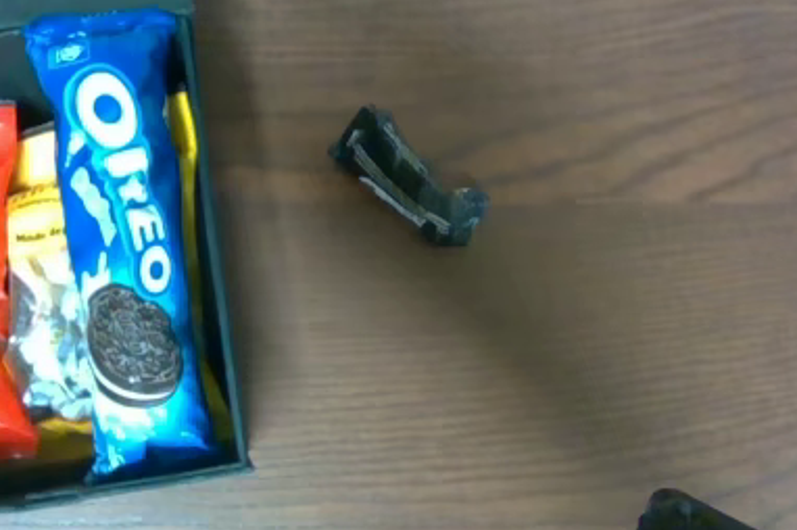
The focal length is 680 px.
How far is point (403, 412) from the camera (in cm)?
33.2
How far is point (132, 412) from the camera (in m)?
0.238
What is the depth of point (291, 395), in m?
0.328
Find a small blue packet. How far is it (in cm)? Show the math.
Pixel: (97, 53)
Edge pixels: (98, 14), (168, 455)
Span in the image = √((168 − 98)² + (455 − 14)²) = 447 px
Actual span ≈ 16.8 cm
Distance = focal length × actual span / span in the image = 680 × 16.8 / 447 = 25.6 cm
